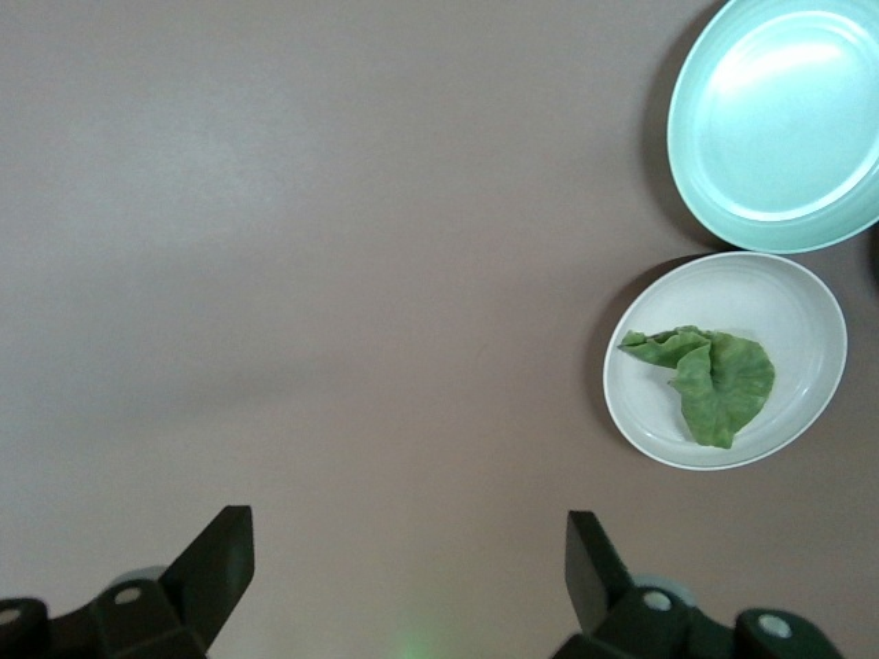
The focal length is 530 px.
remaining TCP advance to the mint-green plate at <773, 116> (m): 0.25
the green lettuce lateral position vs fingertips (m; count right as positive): 0.25
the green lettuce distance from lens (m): 0.45
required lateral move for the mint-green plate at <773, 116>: right
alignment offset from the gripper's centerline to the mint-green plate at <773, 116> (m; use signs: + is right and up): (0.26, 0.21)
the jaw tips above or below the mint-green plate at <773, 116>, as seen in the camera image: below
